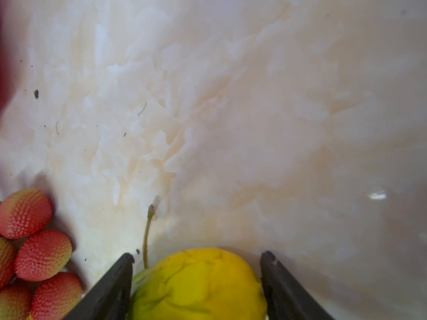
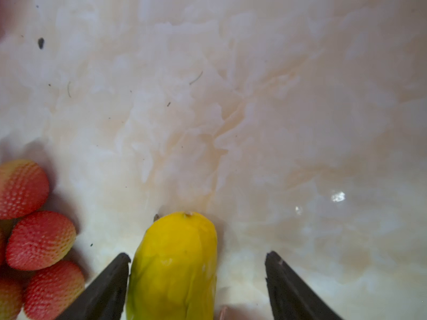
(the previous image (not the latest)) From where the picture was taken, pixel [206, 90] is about 9.5 cm away.
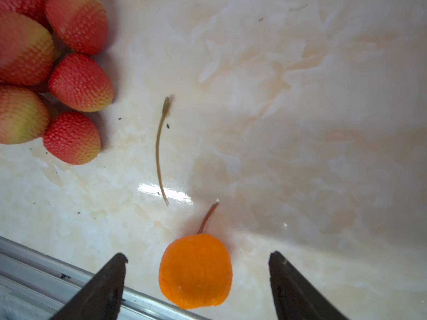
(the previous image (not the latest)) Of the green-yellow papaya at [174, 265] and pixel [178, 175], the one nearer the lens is the green-yellow papaya at [174, 265].
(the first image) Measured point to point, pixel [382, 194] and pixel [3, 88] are 30.0 cm apart.
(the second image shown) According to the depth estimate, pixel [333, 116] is 9.9 cm from the camera.
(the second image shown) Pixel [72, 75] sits 11.7 cm from the camera.
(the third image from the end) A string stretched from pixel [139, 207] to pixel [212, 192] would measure 5.9 cm.
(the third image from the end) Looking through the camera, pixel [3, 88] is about 15.9 cm away.
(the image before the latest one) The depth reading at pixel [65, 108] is 12.2 cm.
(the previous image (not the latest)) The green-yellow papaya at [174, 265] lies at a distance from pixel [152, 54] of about 11.2 cm.
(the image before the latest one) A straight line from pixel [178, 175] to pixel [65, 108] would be 9.7 cm long.
